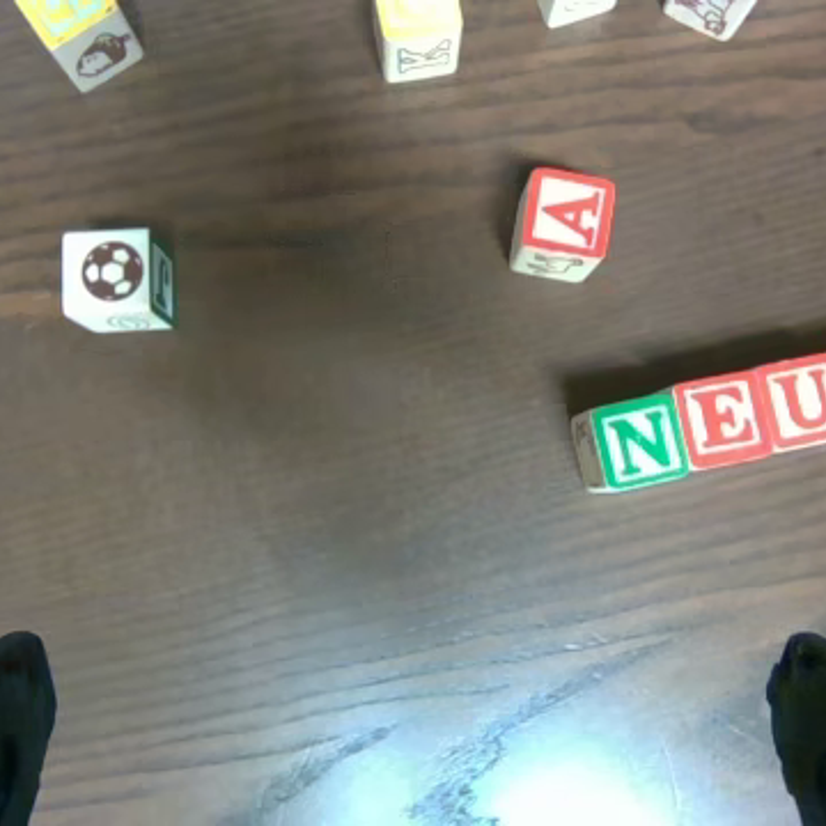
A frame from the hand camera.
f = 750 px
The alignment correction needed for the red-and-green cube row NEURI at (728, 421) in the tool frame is 112mm right and 41mm down.
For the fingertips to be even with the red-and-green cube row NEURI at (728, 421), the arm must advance 159mm.
